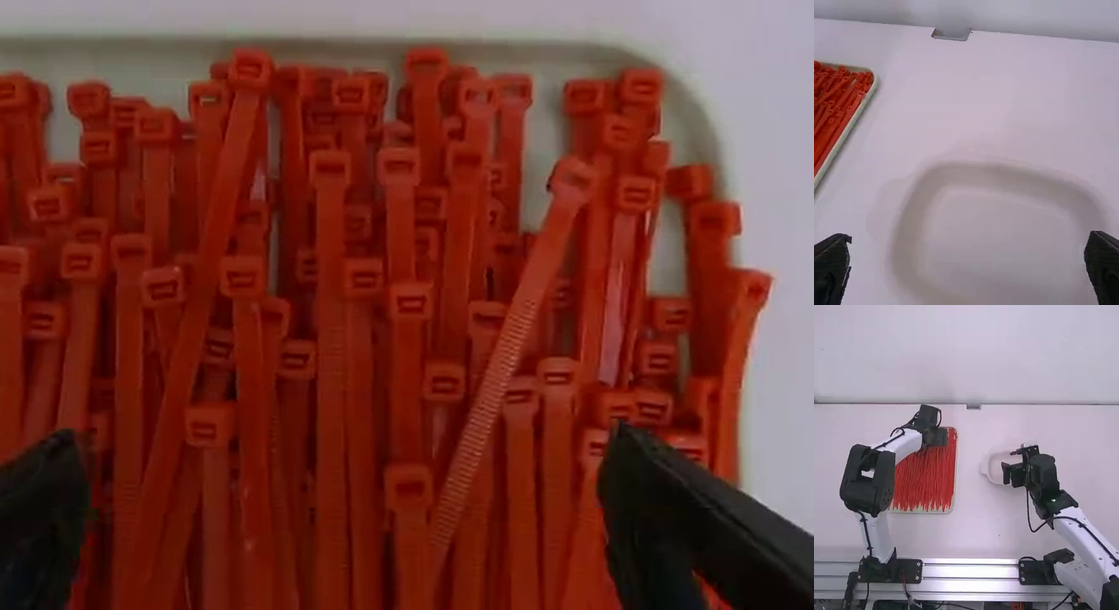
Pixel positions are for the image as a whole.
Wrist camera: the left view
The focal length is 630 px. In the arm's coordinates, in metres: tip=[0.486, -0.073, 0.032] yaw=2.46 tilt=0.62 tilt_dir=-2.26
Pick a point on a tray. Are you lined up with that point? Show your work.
Tray: at (138, 48)
Spot straight below the gripper: (345, 425)
Gap right in the image ~ -0.049 m
Gap up in the image ~ 0.088 m
Image right, in the arm's axes = (cos(yaw), sin(yaw)) = (cos(2.46), sin(2.46)) = (-0.777, 0.630)
Image up, in the arm's axes = (-sin(yaw), cos(yaw)) = (-0.630, -0.777)
Move = gap right * image right + gap up * image up = -0.049 * (-0.777, 0.630) + 0.088 * (-0.630, -0.777) = (-0.017, -0.099) m
Target = tip + move = (0.486, -0.073) + (-0.017, -0.099) = (0.469, -0.172) m
Length of the move = sqrt((-0.017)**2 + (-0.099)**2) = 0.100 m
Lined up (within 0.02 m)? 0.100 >= 0.02, so no
